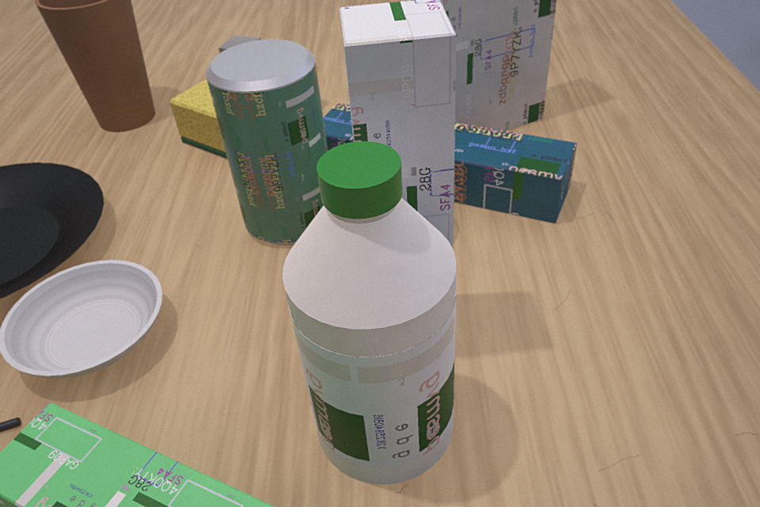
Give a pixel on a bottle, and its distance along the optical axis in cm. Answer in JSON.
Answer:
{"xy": [374, 319], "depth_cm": 23.1}

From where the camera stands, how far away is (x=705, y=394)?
0.33 meters

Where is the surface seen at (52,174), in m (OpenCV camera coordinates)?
(-0.255, -0.061, 0.498)

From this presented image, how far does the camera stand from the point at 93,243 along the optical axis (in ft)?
1.50

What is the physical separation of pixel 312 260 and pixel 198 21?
2.055ft

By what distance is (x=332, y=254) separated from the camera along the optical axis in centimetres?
23.2

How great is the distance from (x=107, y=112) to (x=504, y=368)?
41.7 cm

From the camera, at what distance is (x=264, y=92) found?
0.36m

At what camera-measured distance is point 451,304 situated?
0.25 metres

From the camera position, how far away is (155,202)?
49.0 cm

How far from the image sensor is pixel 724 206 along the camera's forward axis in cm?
44.3

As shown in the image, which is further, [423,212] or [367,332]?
[423,212]

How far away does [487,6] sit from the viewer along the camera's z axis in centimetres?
45.7

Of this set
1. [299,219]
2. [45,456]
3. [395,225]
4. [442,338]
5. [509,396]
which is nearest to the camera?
[395,225]

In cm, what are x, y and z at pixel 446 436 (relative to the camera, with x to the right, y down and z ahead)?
(3.2, 8.8, 30.8)

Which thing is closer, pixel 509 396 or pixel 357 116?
pixel 357 116

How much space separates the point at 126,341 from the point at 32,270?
102 millimetres

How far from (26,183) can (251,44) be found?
0.23 metres
